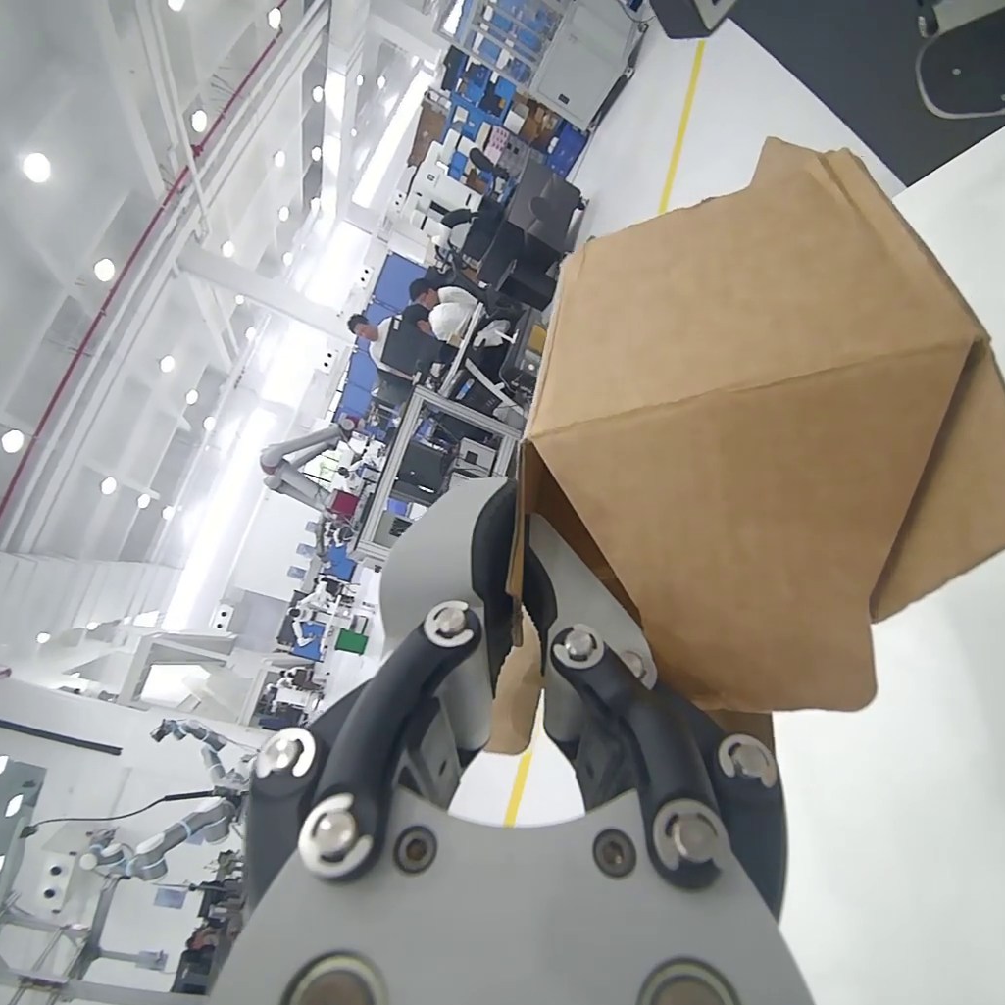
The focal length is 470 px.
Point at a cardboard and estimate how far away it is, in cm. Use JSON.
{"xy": [778, 436], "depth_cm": 8.8}
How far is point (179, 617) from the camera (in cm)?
628.3
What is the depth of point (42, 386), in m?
4.752
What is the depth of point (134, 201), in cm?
484.0
